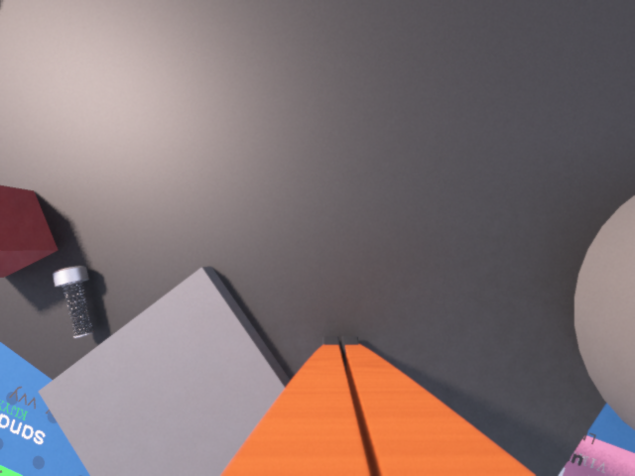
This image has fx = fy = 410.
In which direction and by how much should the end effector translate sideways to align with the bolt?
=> 10.9 centimetres left.
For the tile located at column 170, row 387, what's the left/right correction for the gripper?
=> 6.7 centimetres left.
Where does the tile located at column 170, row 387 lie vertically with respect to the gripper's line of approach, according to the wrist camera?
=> 1.7 centimetres down.
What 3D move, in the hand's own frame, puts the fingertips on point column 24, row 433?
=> 13.8 centimetres left, 4.7 centimetres down, 1.7 centimetres forward.
